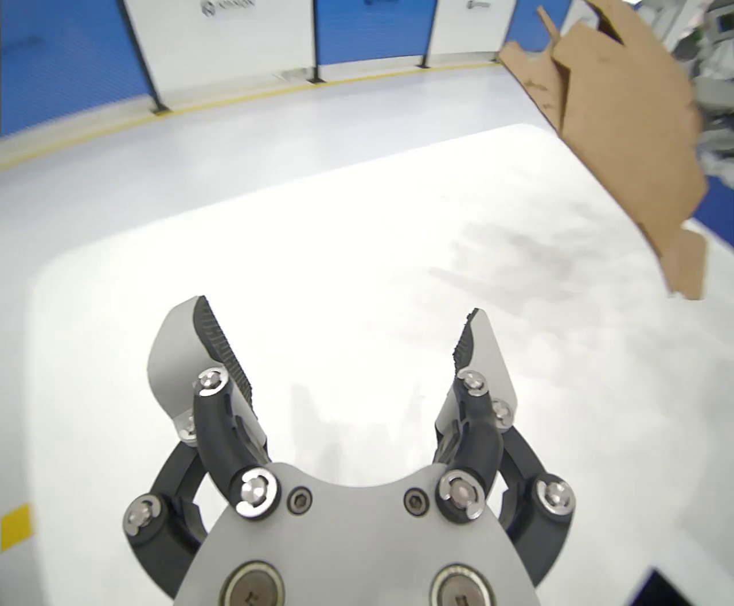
Measured from the camera, the surface at [186, 297] is 305 mm away.
From the viewpoint, the surface at [487, 142] is farther than the surface at [242, 435] by approximately 488 mm.
The surface at [408, 114] appears at a camera distance of 2244 mm.
When the surface at [77, 143] and the surface at [424, 267] are compared by camera distance, the farther is the surface at [77, 143].
